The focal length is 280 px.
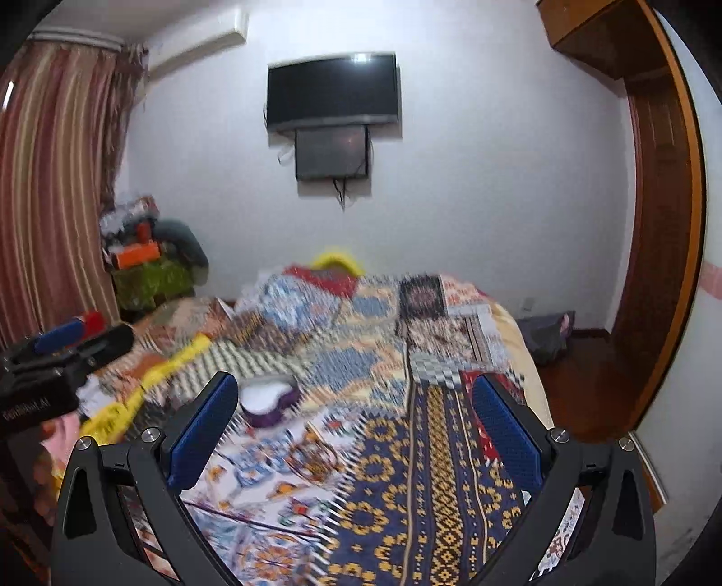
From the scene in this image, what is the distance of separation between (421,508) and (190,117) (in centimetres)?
214.9

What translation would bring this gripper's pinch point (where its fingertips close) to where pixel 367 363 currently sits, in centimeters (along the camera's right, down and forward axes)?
(2.6, 7.7, 34.6)

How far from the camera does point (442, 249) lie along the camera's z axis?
4.893 ft

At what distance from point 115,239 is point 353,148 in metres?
1.58

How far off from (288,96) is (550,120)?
153.4cm

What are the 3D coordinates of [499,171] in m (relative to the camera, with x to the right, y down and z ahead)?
(0.820, -0.703, 1.272)

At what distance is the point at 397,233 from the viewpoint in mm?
1495

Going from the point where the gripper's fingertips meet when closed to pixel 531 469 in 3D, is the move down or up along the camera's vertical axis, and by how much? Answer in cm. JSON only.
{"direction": "down", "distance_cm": 1.7}

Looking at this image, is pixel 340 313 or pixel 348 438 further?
pixel 340 313

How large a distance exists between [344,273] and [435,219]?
598mm

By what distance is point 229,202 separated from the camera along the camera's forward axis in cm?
154.2

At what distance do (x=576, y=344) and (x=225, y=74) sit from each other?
3005 millimetres

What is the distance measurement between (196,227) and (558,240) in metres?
2.32

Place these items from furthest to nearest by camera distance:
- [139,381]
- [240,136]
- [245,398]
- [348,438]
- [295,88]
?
[240,136]
[295,88]
[139,381]
[245,398]
[348,438]

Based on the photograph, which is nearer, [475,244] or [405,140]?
[405,140]

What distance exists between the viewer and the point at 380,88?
45.34 inches

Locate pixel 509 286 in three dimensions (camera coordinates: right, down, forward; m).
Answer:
(0.961, -0.070, 1.503)

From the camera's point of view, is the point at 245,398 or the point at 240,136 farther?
the point at 240,136

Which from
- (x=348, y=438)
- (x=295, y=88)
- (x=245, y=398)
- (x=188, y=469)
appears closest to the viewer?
(x=188, y=469)

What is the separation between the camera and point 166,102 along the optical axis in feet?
4.28

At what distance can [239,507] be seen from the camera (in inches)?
7.35

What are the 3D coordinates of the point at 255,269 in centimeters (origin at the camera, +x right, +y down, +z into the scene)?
(-60.8, -18.1, 168.5)

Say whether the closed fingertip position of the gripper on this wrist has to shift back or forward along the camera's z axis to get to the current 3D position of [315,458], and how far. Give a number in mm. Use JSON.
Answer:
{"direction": "forward", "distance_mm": 141}

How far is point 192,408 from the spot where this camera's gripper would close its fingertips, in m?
0.07

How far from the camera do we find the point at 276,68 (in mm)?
1148

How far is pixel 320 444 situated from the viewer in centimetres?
29.4

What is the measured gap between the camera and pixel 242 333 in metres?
0.61
